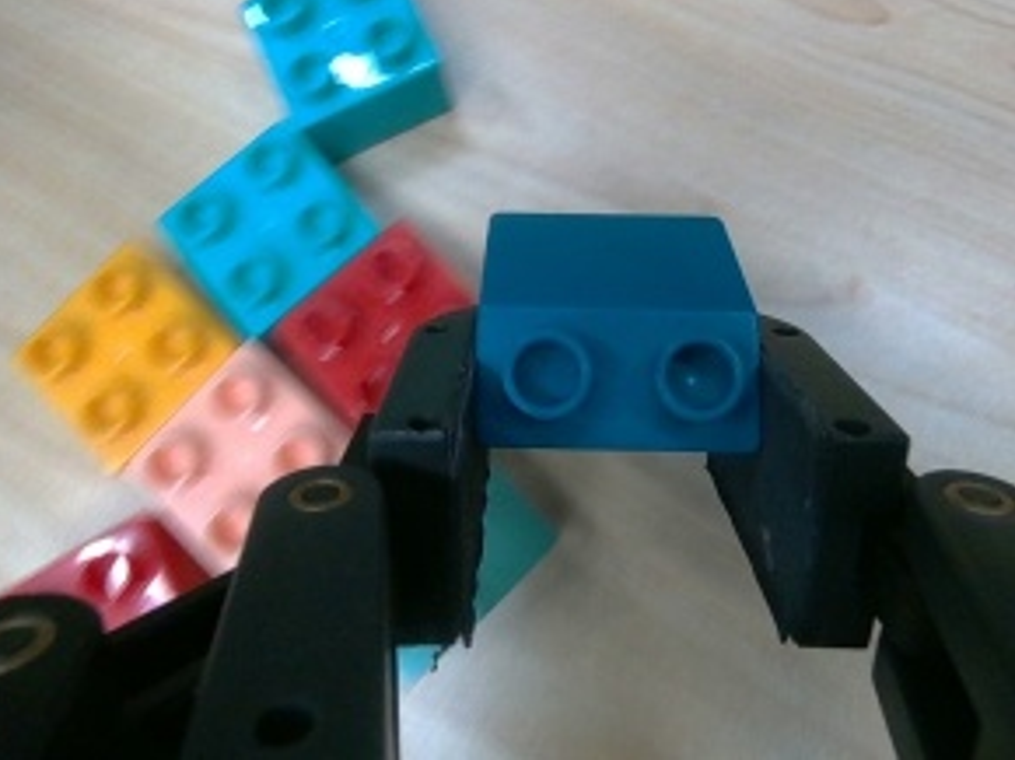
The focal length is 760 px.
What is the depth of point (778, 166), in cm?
16.0
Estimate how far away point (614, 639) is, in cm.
14.4
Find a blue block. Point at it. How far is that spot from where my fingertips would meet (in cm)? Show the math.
Where the fingertips would meet: at (587, 382), depth: about 11.2 cm
Blue block: at (617, 344), depth: about 9.0 cm
Ahead = object depth - fingertip depth = 9.0 - 11.2 = -2.2 cm
Right of the fingertips: about 0.2 cm
Down from the fingertips: about -0.6 cm
Distance = sqrt(ahead^2 + right^2 + down^2) = sqrt((-2.2)^2 + 0.2^2 + (-0.6)^2) = 2.3 cm
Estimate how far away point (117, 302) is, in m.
0.140
